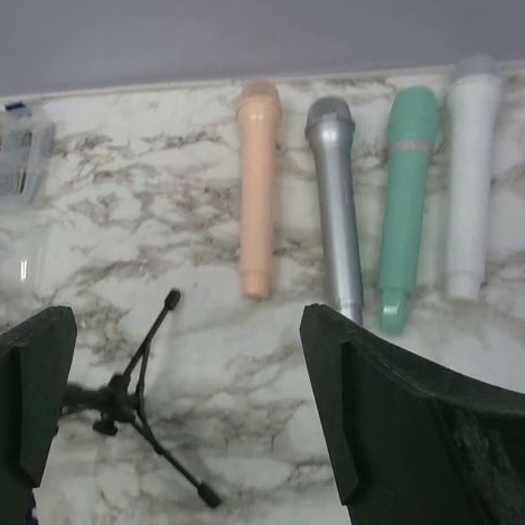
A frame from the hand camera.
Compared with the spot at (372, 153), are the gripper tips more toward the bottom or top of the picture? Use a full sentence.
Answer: The gripper tips are nearer the bottom of the picture than the spot at (372, 153).
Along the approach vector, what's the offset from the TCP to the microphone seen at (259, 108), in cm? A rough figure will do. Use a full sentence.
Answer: To be level with the microphone seen at (259, 108), the gripper must still advance 33 centimeters.
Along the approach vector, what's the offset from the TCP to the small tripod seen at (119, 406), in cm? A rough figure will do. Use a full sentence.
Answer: To be level with the small tripod seen at (119, 406), the gripper must still advance 6 centimeters.
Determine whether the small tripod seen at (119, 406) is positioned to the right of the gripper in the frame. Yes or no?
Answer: No.
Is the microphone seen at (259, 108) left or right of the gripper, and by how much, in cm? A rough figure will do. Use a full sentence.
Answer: The lateral offset of the microphone seen at (259, 108) from the gripper fingertips is 6 centimeters right.
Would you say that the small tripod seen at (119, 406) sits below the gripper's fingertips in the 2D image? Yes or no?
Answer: Yes.
